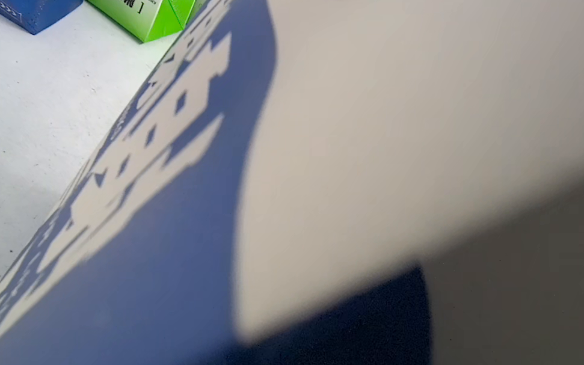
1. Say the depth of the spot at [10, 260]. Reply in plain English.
The distance between the camera and the spot at [10, 260] comes out to 0.200 meters.
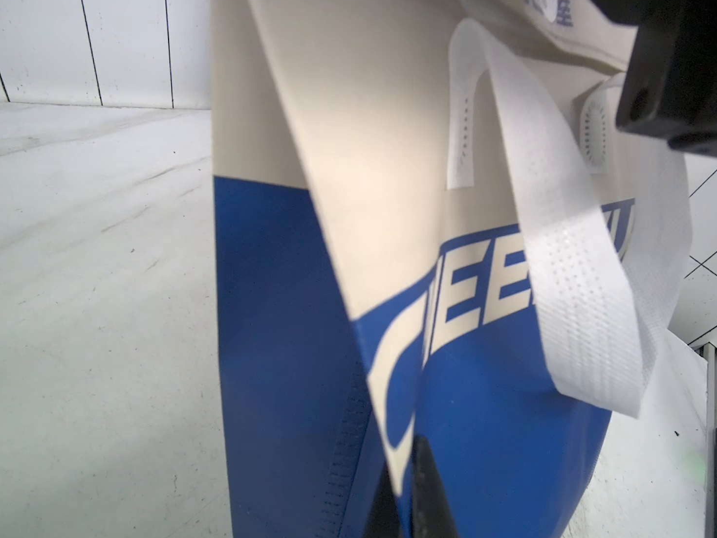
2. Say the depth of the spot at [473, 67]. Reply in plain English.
The distance between the camera and the spot at [473, 67] comes out to 0.076 meters.
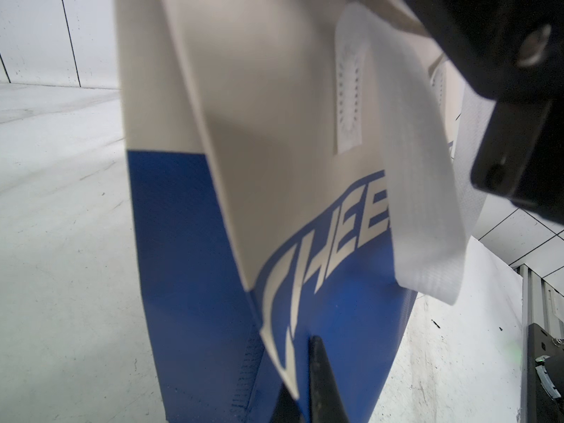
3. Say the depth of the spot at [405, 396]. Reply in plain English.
The distance between the camera and the spot at [405, 396] comes out to 0.228 meters.
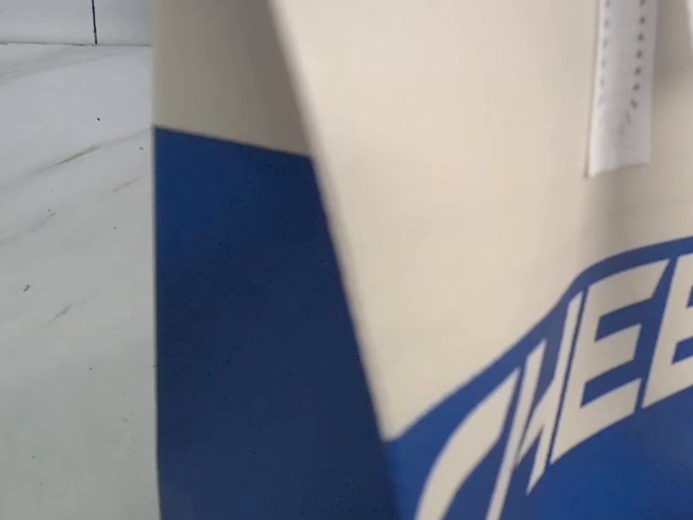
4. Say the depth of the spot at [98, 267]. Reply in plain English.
The distance between the camera and the spot at [98, 267] comes out to 0.331 meters.
